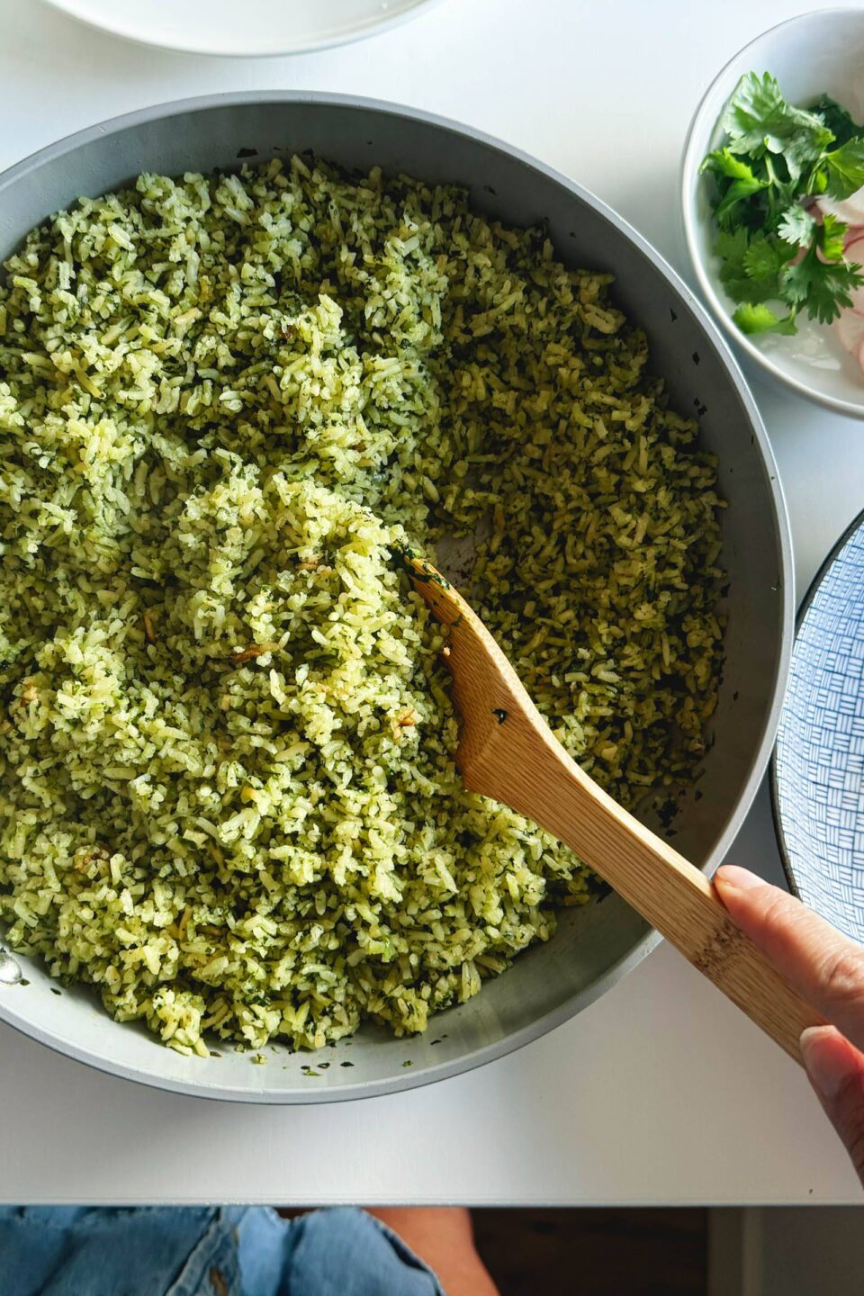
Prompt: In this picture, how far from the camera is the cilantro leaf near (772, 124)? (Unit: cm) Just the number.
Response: 50.1

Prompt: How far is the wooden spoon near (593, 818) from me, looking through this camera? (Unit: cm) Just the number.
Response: 46.1

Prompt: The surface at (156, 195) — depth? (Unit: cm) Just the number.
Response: 48.6

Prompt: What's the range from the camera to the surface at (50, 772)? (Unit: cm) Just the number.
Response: 48.4

